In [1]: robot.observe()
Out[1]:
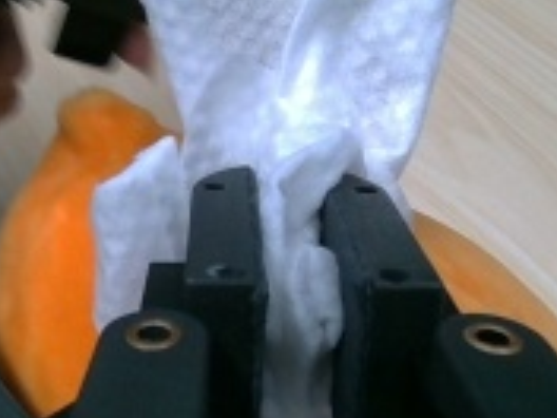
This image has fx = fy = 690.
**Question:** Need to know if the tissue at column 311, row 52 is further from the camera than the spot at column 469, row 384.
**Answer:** Yes.

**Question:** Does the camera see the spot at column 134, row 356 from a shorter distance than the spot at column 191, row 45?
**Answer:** Yes.

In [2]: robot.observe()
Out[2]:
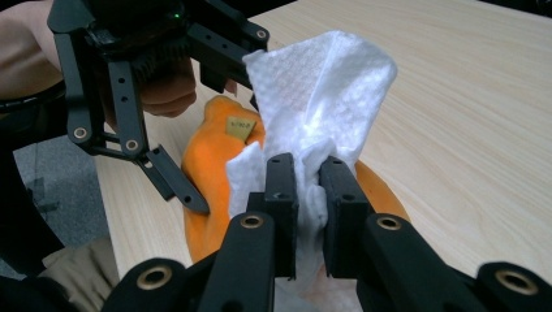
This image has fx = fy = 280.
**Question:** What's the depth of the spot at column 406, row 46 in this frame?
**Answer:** Roughly 38.5 cm.

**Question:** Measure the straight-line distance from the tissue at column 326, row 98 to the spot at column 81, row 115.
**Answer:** roughly 11.1 cm

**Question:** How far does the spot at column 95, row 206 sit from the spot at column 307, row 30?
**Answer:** Approximately 105.2 cm.

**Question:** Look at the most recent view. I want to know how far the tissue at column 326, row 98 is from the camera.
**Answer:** 9.8 cm, roughly.

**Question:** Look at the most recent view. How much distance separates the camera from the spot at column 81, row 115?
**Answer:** Roughly 12.9 cm from the viewpoint.

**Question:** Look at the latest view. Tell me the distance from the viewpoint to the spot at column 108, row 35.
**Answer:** 14.1 cm, roughly.

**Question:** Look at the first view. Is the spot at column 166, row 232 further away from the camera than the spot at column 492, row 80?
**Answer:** No.

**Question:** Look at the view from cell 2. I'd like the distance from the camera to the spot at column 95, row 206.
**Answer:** Maybe 108.3 cm.

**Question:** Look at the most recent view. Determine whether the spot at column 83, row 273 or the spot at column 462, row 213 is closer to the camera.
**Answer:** Should be the spot at column 462, row 213.

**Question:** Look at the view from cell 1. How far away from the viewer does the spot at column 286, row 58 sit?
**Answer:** Depth: 10.3 cm.

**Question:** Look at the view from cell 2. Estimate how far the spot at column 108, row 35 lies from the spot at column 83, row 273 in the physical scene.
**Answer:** Around 28.3 cm, point to point.

